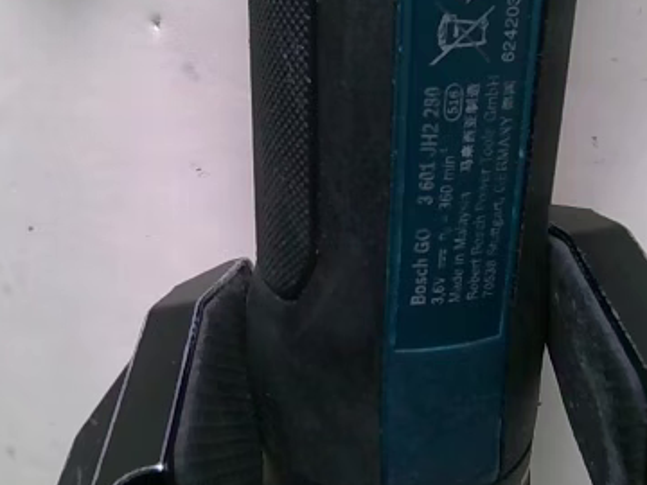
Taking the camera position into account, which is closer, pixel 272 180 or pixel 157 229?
pixel 272 180

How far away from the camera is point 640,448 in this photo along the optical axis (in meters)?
0.065

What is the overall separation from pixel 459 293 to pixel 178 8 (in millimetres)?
56

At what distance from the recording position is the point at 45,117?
0.354 feet

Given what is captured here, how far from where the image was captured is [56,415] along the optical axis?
0.132 metres

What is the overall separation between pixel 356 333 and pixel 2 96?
0.231ft

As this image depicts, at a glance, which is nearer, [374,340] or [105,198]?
[374,340]

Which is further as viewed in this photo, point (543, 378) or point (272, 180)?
point (543, 378)

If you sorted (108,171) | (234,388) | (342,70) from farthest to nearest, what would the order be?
(108,171)
(234,388)
(342,70)

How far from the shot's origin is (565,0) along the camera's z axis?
6.8cm

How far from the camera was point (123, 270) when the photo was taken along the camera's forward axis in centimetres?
11.6

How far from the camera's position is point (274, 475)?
0.092 meters

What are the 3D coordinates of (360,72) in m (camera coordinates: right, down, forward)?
(0.003, -0.016, 0.065)

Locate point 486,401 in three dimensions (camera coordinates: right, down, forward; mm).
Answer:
(19, 18, 81)

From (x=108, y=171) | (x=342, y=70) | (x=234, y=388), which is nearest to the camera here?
(x=342, y=70)

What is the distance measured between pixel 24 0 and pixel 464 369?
0.081 m

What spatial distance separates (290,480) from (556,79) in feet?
0.189

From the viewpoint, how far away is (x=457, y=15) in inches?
2.47

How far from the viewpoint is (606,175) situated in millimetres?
95

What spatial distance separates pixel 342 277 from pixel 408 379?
0.047 ft

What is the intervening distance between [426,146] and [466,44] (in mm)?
10

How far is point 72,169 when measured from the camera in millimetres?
110

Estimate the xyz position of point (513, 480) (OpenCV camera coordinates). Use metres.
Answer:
(0.024, 0.030, 0.089)
